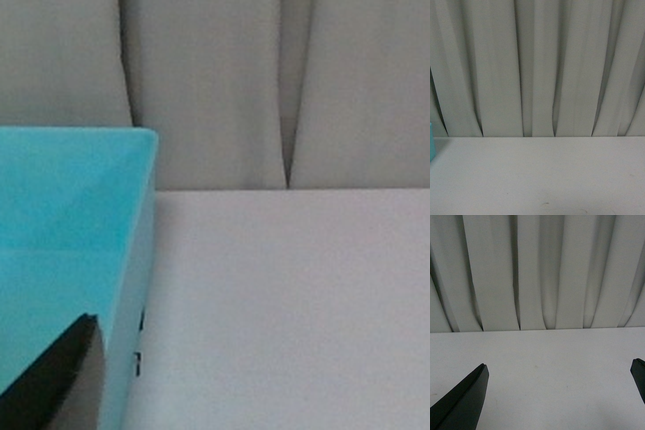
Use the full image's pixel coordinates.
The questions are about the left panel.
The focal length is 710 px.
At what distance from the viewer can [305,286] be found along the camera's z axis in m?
0.487

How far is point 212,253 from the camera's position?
0.514 meters

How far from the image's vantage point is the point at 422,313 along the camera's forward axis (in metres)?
0.468

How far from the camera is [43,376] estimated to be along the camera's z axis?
0.280ft

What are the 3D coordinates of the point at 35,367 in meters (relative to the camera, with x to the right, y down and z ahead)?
(-0.022, 0.019, 0.087)

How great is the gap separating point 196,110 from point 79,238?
0.130 metres

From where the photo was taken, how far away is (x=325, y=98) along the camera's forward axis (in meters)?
0.524

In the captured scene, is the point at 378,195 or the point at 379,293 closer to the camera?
the point at 379,293

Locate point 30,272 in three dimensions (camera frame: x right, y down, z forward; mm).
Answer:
(-127, 39, 491)

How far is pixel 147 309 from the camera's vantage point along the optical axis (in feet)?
1.538

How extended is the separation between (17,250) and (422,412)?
29.2 centimetres

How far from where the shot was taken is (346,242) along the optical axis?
525 millimetres

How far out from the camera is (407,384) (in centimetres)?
41.9

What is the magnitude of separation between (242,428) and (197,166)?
0.235m

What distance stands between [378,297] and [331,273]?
0.036 meters

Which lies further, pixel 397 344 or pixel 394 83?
pixel 394 83
